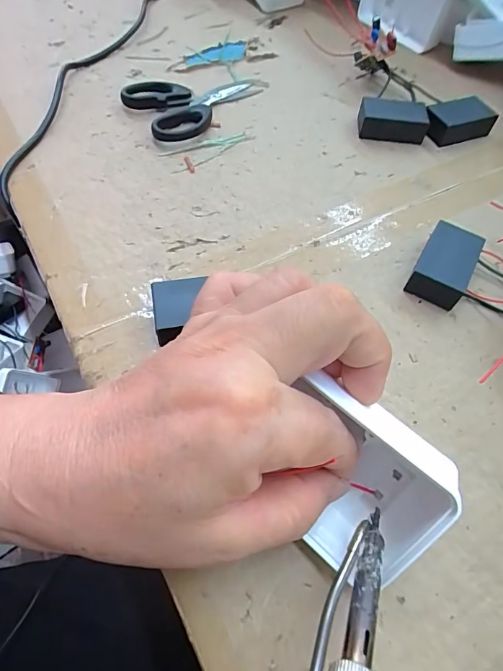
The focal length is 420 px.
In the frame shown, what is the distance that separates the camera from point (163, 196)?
274mm

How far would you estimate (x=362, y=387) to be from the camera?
14.8 cm

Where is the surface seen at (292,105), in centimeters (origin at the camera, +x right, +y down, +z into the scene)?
(3.4, -18.9, 34.4)

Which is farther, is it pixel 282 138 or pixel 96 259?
pixel 282 138

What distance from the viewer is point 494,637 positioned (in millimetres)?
157

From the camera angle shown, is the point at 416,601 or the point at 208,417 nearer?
the point at 208,417

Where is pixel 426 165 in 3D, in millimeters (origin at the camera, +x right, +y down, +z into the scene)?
(129, -125, 308)

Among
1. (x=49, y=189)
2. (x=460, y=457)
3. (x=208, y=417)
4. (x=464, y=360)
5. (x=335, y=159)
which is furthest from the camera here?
(x=335, y=159)

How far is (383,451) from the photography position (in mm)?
163

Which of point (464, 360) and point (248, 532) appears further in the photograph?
point (464, 360)

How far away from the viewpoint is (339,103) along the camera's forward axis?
347mm

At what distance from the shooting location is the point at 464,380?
21.4cm

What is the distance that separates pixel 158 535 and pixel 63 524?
0.095 ft

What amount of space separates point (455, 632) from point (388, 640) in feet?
0.087

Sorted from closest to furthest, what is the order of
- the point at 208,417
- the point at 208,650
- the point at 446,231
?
1. the point at 208,417
2. the point at 208,650
3. the point at 446,231

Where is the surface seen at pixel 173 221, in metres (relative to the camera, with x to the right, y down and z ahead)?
(-0.049, -0.071, 0.262)

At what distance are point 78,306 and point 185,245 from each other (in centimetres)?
7.1

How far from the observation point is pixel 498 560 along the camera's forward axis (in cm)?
17.1

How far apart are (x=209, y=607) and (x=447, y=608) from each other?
0.092 m

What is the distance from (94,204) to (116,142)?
2.65 inches

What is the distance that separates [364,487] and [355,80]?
35.7 centimetres

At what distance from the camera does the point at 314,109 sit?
344 mm

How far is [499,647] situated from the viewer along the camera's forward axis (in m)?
0.155
